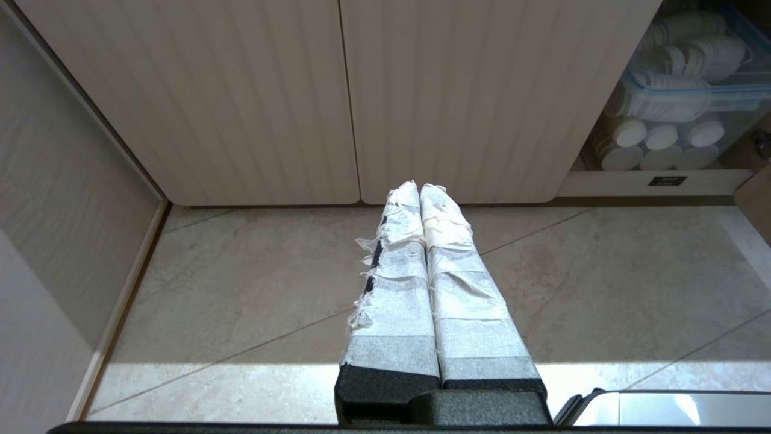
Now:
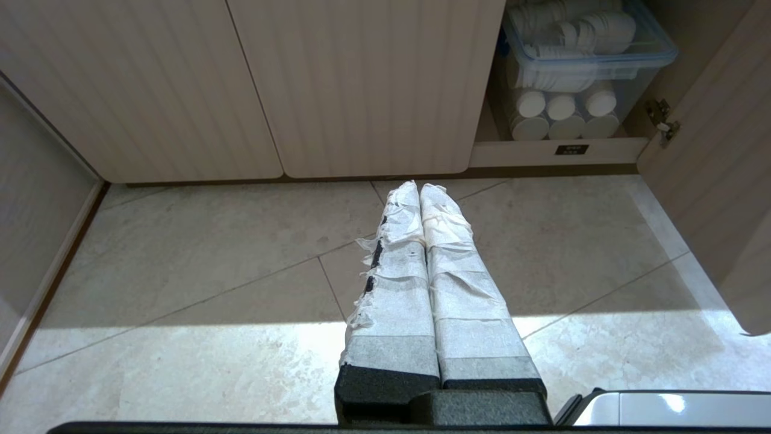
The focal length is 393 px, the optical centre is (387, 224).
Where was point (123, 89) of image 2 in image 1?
[210, 114]
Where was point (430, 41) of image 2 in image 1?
[551, 72]
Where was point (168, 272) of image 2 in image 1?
[241, 303]
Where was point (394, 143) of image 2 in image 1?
[483, 172]
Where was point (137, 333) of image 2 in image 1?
[213, 371]
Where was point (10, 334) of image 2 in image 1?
[85, 370]
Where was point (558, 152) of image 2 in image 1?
[652, 183]
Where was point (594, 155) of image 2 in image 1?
[689, 187]
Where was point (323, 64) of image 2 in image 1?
[430, 92]
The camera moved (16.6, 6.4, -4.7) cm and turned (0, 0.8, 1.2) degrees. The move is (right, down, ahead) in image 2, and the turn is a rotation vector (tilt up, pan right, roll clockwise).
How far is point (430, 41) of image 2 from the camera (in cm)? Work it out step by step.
Same point in image 1: (551, 72)
Lens distortion: small
Corrected for the turn = (551, 72) rotated by (0, -0.8, -1.2) degrees = (541, 70)
Disparity in x = 541 - 430 = 111 px
Pixels from centre = 541 - 387 = 154 px
Depth = (focal length × move right - pixels from centre × move ahead) / disparity = (393 × 16.6 - 154 × (-4.7)) / 111 = (6523.8 - (-723.8)) / 111 = 7247.6 / 111 = 65.3 cm
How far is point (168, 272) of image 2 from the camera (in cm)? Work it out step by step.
Same point in image 1: (241, 303)
Lens distortion: small
Corrected for the turn = (241, 303) rotated by (0, -0.8, -1.2) degrees = (236, 307)
Disparity in x = 236 - 168 = 68 px
Pixels from centre = 236 - 387 = -151 px
Depth = (focal length × move right - pixels from centre × move ahead) / disparity = (393 × 16.6 - (-151) × (-4.7)) / 68 = (6523.8 - 709.7) / 68 = 5814.1 / 68 = 85.5 cm
